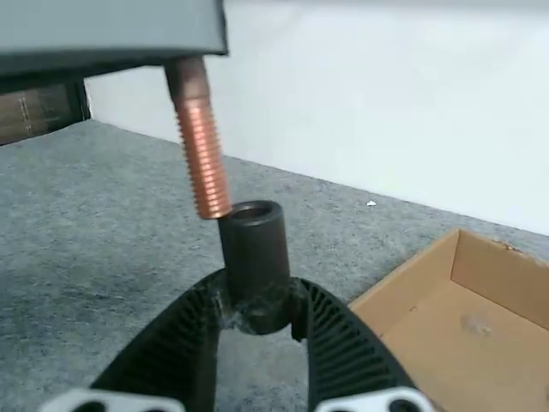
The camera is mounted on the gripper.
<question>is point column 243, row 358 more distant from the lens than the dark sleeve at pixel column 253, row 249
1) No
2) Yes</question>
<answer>2</answer>
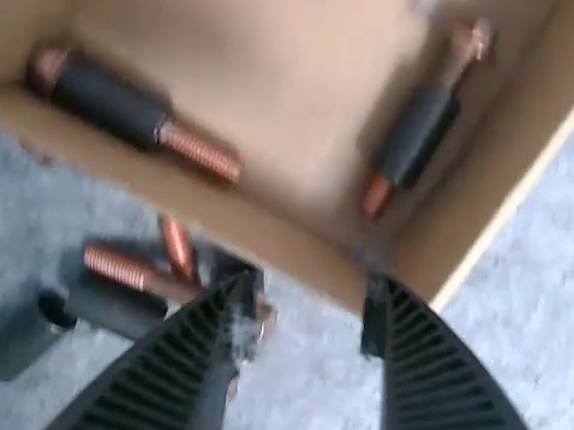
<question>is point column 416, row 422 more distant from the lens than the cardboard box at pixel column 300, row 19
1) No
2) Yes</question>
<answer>1</answer>
